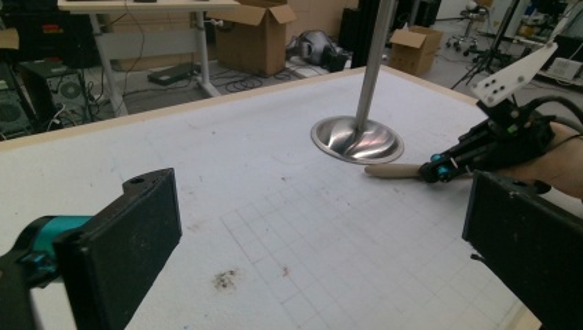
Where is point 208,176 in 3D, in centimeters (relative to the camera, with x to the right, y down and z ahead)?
(-10.7, 1.5, 38.3)

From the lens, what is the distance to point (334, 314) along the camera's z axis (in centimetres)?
24.8

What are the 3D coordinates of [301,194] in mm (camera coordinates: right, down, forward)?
(12, 36, 367)

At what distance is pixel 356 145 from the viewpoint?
0.458 metres

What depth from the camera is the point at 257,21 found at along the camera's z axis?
2.038 metres

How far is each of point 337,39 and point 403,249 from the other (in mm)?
3225

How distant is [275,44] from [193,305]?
2248mm

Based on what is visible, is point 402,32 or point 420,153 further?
point 402,32

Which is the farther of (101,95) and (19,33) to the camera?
(19,33)

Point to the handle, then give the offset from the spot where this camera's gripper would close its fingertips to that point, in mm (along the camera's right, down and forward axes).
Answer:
(392,169), offset (125, -1, 285)

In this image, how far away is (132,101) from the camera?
1897mm

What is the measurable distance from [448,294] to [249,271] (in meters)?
0.183

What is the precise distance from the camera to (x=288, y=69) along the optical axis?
244.6 centimetres

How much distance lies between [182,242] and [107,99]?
6.290 feet

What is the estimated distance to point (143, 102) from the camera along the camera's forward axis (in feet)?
6.179

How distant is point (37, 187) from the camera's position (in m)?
0.346

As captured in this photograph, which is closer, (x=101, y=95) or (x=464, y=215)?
(x=464, y=215)

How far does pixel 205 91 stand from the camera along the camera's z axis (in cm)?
200.4
